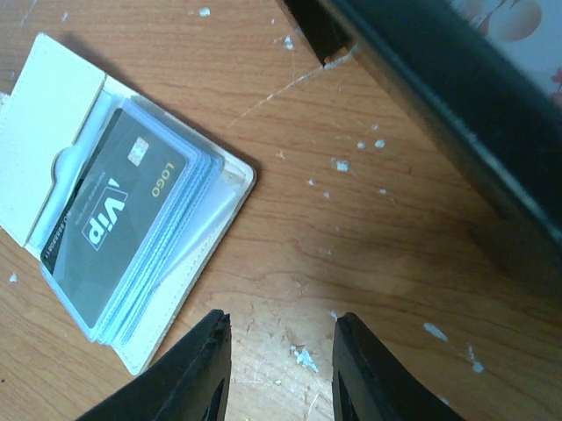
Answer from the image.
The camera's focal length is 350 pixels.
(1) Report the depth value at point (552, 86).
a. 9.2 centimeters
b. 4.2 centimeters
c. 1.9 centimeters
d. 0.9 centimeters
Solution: a
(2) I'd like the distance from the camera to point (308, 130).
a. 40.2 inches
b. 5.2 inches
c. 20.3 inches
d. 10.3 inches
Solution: b
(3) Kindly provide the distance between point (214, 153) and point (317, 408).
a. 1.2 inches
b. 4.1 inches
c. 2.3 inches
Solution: b
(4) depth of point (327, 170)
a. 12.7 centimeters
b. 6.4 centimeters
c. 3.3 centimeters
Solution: a
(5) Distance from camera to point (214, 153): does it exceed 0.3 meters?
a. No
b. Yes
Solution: a
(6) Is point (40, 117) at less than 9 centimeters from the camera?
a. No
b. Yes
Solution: a
